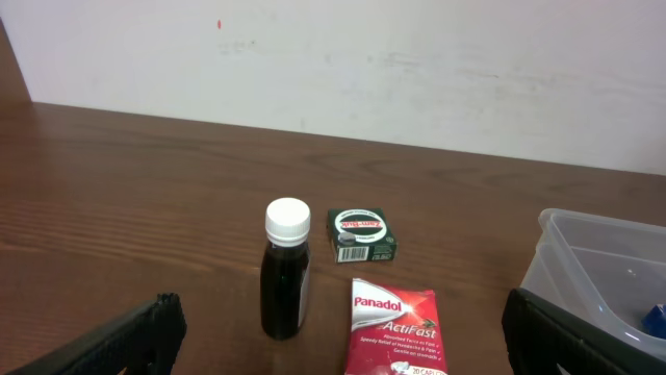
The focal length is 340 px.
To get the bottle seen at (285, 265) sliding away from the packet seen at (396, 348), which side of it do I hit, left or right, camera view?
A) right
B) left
A)
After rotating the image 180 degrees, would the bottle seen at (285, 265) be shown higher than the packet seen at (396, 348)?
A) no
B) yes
A)
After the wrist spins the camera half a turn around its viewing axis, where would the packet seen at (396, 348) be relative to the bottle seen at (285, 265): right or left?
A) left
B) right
A)
